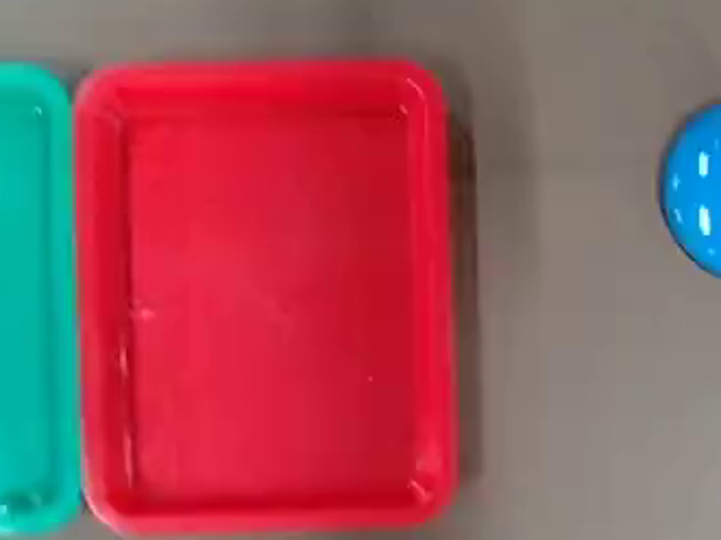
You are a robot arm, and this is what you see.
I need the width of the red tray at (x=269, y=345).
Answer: 259 millimetres
